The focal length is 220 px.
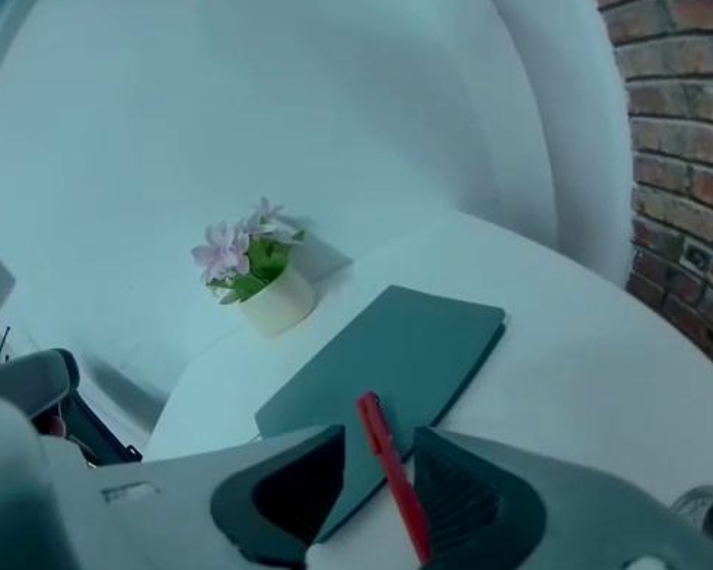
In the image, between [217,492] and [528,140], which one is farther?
[528,140]

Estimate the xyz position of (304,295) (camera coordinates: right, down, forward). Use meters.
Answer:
(-0.088, 0.016, 0.367)

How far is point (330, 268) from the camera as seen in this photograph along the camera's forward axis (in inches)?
18.41

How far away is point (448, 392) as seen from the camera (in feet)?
0.444

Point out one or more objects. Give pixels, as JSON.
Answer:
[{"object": "red pen", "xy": [397, 486]}, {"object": "grey-blue notebook", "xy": [400, 352]}]

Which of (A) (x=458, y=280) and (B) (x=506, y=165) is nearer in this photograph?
(A) (x=458, y=280)

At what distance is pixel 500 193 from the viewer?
39.5 centimetres

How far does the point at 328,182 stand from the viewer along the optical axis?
395 millimetres

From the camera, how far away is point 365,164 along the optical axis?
0.383 m

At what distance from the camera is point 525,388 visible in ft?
0.366

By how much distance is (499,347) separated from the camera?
14.8 cm

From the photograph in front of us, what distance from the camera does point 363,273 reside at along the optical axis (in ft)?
1.266

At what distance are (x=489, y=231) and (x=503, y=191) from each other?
172 mm

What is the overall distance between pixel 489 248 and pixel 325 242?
298 mm

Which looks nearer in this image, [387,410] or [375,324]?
[387,410]

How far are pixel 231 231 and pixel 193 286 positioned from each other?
0.297m

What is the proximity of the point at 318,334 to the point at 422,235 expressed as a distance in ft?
0.833

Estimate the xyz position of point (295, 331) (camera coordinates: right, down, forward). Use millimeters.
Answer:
(-98, 73, 343)
